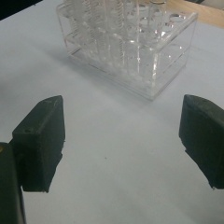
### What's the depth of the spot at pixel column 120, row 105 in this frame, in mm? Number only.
244

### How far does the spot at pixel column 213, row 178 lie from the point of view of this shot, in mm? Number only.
79

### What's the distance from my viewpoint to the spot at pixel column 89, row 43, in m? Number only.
0.268

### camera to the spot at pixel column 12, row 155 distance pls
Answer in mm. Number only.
65

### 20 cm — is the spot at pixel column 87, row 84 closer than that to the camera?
no

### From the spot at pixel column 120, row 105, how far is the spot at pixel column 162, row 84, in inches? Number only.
2.4

